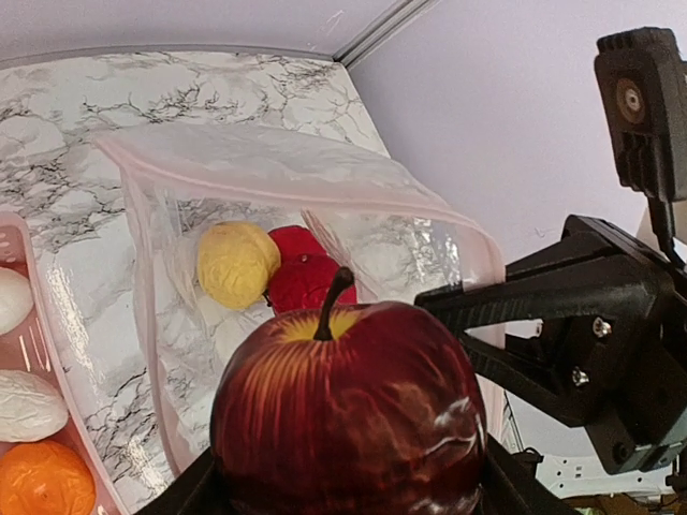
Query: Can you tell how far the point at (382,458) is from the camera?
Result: 6.2 centimeters from the camera.
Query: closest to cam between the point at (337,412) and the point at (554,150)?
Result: The point at (337,412), by the look of it.
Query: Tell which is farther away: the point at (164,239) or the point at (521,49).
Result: The point at (521,49) is deeper.
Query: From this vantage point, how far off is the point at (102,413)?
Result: Roughly 23.6 centimeters.
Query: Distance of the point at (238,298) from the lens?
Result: Close to 28.6 centimeters.
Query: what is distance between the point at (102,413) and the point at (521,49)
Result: roughly 68.8 centimeters
